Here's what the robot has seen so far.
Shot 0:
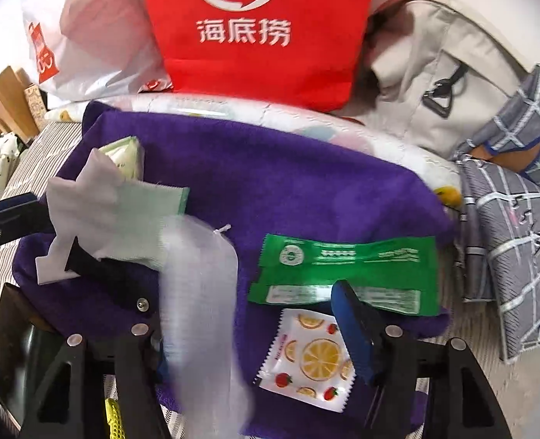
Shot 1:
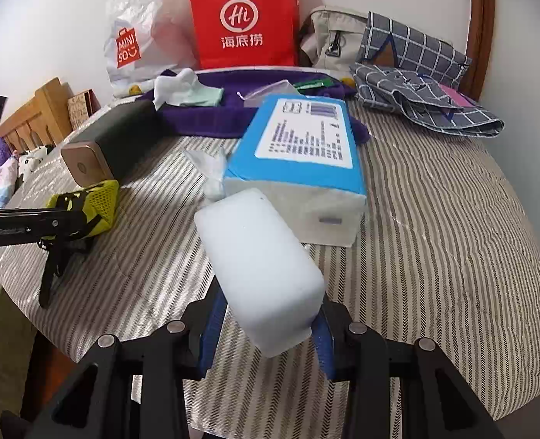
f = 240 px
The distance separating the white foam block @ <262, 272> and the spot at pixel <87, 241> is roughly 206 millimeters.
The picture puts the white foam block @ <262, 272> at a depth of 80 millimeters.
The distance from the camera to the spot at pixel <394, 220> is 190 millimeters.
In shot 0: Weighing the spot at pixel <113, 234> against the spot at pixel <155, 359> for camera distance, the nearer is the spot at pixel <155, 359>.
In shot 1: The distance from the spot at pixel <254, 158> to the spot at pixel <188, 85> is 303 millimeters.
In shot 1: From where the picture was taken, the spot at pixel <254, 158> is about 150 millimeters away.
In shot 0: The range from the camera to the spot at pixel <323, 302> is 140 millimeters.
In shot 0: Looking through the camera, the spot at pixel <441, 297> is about 159 millimeters away.
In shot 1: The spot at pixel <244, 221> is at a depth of 94 millimeters.
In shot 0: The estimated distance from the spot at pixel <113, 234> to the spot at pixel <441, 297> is 277 millimeters.
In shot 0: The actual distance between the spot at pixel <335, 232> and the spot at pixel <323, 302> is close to 56 millimeters.
